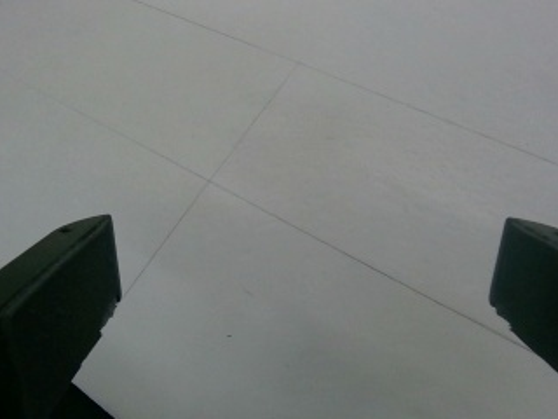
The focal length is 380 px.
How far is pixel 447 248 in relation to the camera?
0.18 metres

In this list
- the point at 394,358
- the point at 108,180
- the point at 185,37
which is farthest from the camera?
the point at 185,37

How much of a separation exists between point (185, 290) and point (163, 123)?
9.8cm

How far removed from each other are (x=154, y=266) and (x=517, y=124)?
0.20m

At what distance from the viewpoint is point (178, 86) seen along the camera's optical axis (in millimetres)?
225

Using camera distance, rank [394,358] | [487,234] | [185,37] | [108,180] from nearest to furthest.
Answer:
[394,358], [487,234], [108,180], [185,37]

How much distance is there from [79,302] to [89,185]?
0.14 metres

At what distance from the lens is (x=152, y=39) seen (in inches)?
9.56

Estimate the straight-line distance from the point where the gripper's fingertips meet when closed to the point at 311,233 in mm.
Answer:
71

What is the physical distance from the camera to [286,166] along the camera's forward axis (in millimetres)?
198

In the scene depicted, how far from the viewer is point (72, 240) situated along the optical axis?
7.7cm

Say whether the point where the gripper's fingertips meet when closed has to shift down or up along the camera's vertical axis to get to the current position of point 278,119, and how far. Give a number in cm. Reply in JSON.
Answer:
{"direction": "up", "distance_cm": 5.6}

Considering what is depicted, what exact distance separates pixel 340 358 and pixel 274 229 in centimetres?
6.5

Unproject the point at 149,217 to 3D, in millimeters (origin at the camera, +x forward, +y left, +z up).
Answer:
(190, 66, -4)

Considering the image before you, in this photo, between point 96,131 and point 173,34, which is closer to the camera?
point 96,131

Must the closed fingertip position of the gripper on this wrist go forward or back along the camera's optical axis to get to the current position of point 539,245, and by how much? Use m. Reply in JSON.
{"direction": "back", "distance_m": 0.036}

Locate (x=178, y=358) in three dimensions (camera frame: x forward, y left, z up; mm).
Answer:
(161, 43, -64)

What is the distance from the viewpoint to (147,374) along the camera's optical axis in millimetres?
159

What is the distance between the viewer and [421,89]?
0.22 m

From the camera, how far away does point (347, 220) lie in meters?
0.18

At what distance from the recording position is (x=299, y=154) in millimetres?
201

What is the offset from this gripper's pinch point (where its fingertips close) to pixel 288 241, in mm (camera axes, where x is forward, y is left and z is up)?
(69, 1, -9)

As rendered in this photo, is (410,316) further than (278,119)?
No

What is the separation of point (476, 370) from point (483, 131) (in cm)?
11.9

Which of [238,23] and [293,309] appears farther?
[238,23]

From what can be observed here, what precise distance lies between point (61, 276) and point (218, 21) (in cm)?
22.4

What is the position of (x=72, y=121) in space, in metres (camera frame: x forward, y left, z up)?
(0.218, 0.121, 0.052)
